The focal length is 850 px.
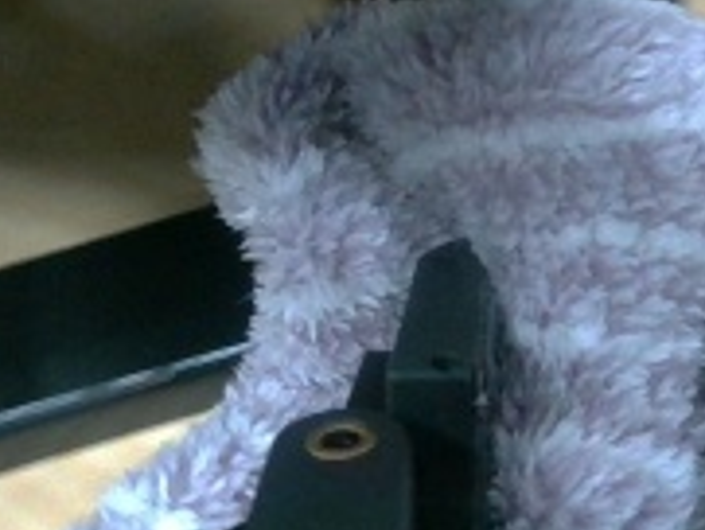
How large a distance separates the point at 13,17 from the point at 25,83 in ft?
0.066

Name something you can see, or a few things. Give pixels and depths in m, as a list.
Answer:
- fluffy lilac cloth (613,255): 0.089 m

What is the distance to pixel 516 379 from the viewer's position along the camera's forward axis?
8.8cm

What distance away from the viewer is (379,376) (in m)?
0.089

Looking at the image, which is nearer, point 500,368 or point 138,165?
point 500,368

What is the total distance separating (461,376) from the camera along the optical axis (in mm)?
75

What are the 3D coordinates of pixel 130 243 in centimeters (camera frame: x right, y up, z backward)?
(-3.7, 0.4, -15.2)

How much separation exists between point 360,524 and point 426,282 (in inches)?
1.42

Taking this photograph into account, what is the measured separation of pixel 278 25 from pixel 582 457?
0.392 feet

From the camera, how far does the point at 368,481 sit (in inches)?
2.67

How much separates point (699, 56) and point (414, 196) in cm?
4.1

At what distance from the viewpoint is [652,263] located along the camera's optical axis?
0.289ft

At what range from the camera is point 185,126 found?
0.543 feet

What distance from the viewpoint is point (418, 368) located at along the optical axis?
0.078m

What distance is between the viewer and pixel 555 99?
10.1cm

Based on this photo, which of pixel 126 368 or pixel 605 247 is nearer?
pixel 605 247

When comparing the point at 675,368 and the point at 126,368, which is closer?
the point at 675,368

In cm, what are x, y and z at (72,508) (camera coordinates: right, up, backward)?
(-4.1, -3.6, -13.4)
